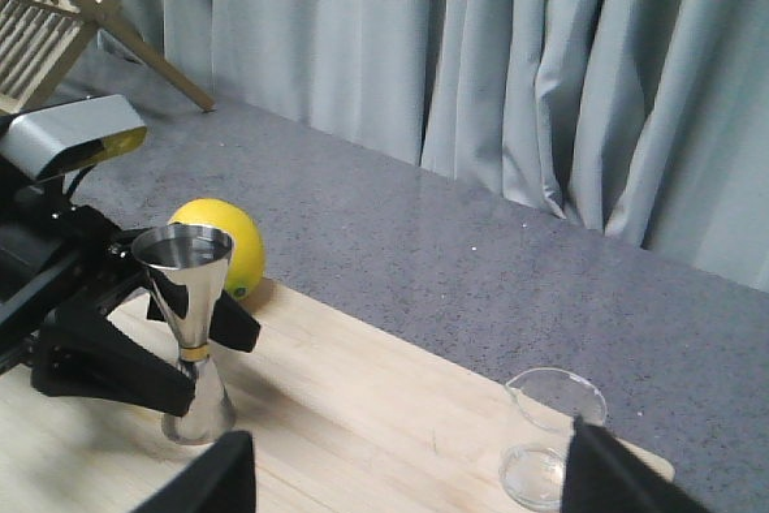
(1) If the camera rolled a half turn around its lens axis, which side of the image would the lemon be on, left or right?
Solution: right
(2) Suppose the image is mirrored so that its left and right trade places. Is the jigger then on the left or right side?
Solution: right
